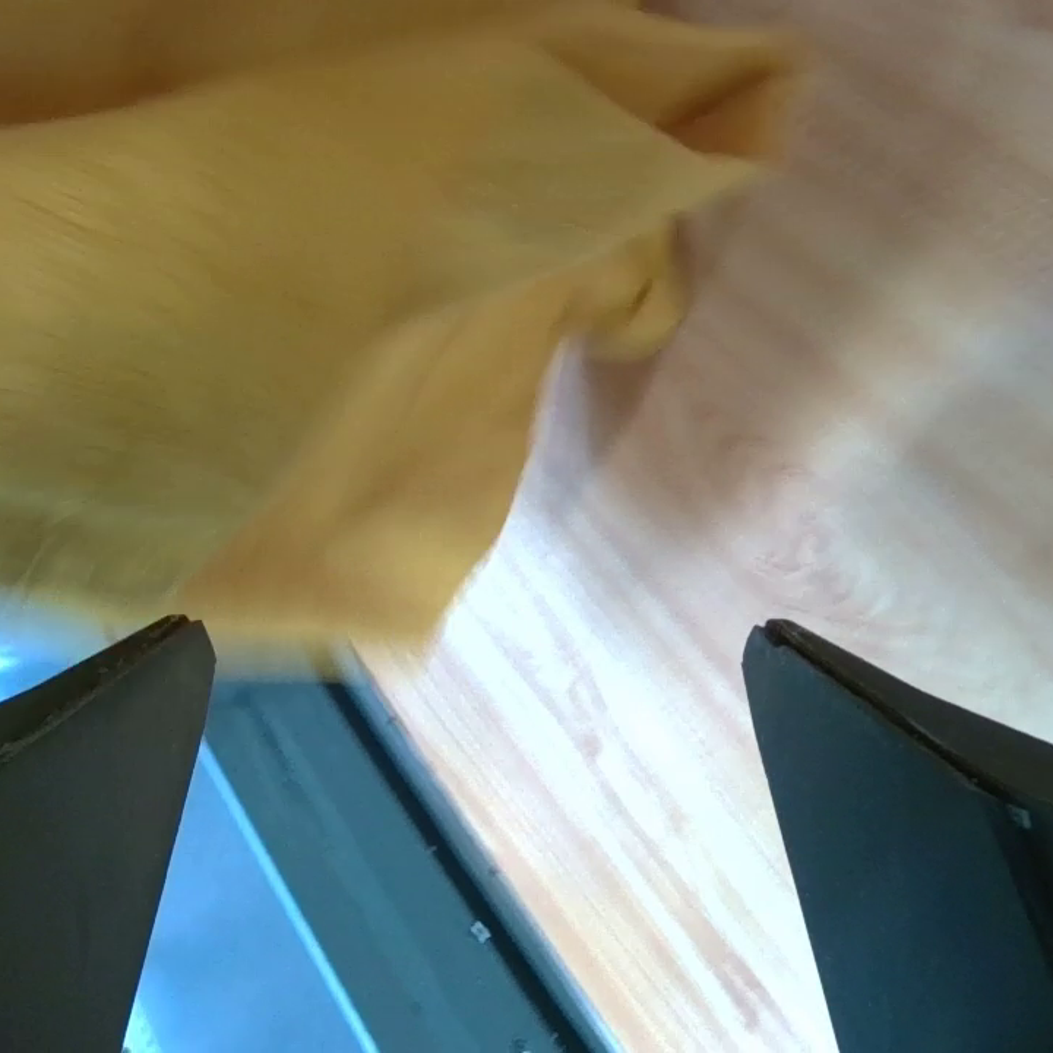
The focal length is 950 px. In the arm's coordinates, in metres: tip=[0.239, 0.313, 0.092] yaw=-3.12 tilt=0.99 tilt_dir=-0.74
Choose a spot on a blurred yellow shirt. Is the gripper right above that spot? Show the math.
Blurred yellow shirt: at (101, 331)
Where the gripper would land: (758, 535)
Gap right in the image ≈ -0.033 m
Gap up in the image ≈ 0.048 m
Image right, in the arm's axes = (cos(yaw), sin(yaw)) = (cos(-3.12), sin(-3.12)) = (-1.000, -0.022)
Image up, in the arm's axes = (-sin(yaw), cos(yaw)) = (0.022, -1.000)
Move = gap right × image right + gap up × image up = -0.033 × (-1.000, -0.022) + 0.048 × (0.022, -1.000) = (0.034, -0.047) m
New position = tip + move = (0.239, 0.313) + (0.034, -0.047) = (0.273, 0.266) m
Distance to move = √(0.034² + (-0.047)²) = 0.058 m
Lined up (within 0.02 m)? 0.058 ≥ 0.02, so no
